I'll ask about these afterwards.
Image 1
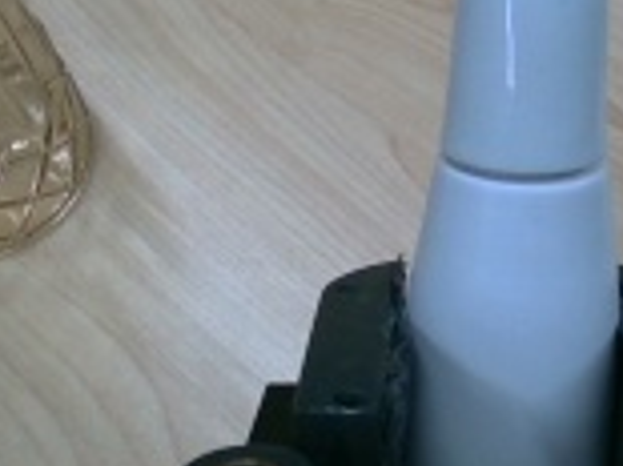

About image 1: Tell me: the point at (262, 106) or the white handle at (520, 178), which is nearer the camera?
white handle at (520, 178)
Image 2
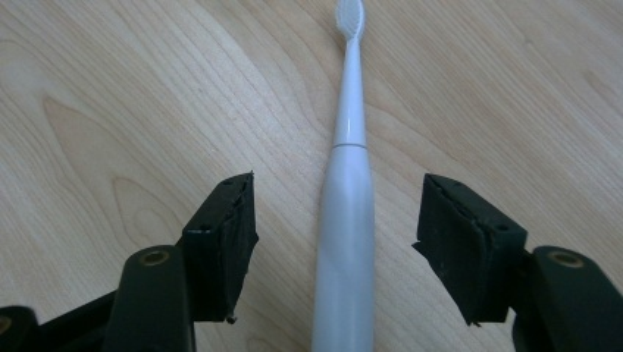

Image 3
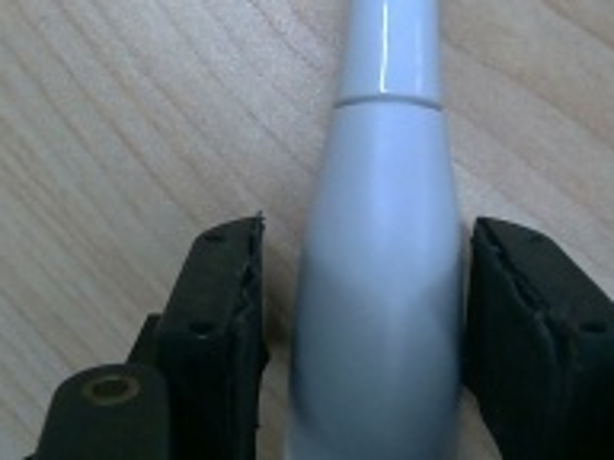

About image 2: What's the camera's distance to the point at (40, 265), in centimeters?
14.4
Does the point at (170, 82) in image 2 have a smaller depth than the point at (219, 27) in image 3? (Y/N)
N.
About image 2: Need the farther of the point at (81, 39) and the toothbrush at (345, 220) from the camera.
point at (81, 39)
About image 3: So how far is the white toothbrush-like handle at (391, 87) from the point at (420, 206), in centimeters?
1.4
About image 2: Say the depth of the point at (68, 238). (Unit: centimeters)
14.7
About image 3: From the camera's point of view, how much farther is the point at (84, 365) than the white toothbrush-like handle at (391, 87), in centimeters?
3.0
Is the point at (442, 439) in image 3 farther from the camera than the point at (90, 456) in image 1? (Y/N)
N.
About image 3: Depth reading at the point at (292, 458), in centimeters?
8.3
